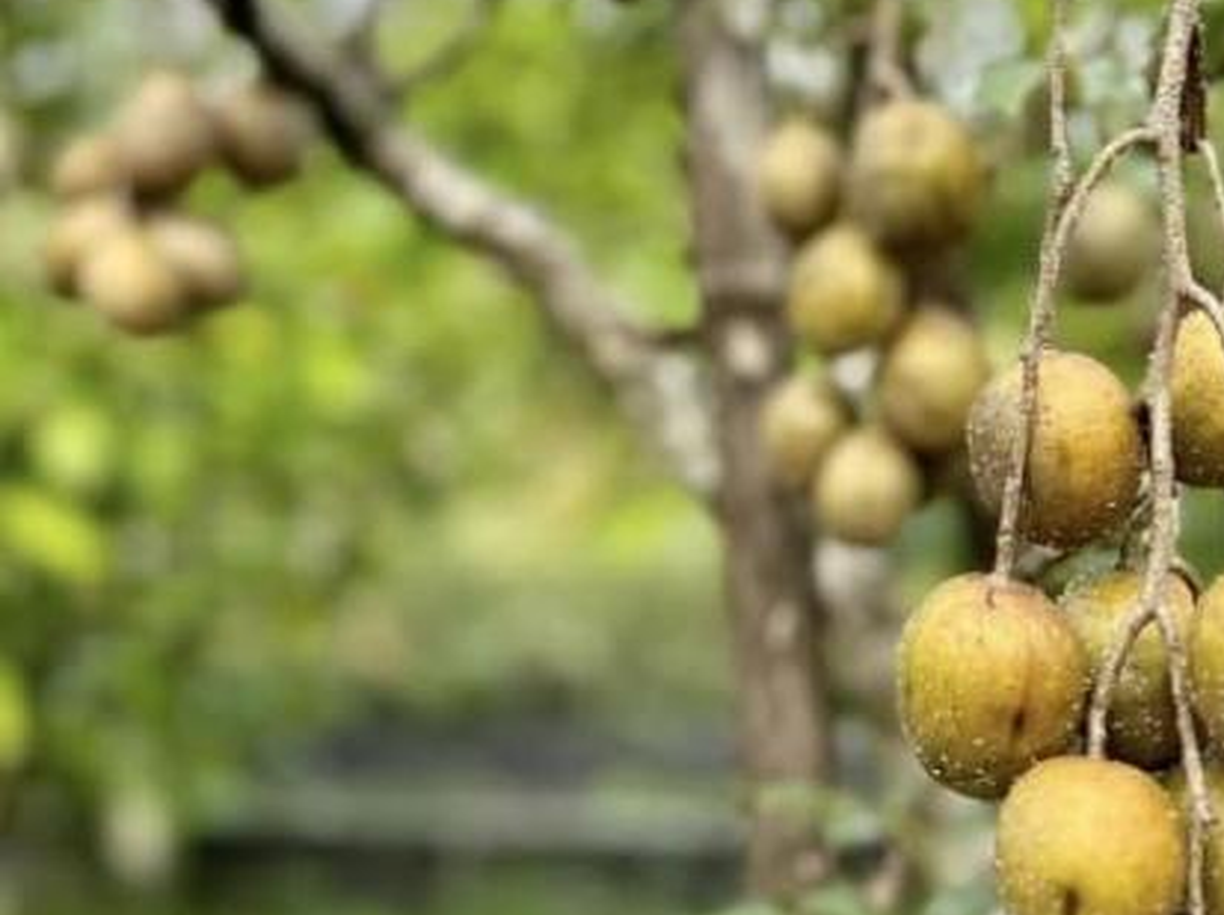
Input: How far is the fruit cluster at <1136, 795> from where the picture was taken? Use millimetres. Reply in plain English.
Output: Looks like 860 mm.
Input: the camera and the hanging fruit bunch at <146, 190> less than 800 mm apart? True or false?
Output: False
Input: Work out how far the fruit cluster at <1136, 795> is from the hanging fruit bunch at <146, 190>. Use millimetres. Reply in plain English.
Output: About 892 mm, straight-line.
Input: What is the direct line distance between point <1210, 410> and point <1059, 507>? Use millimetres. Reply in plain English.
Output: Just about 45 mm.
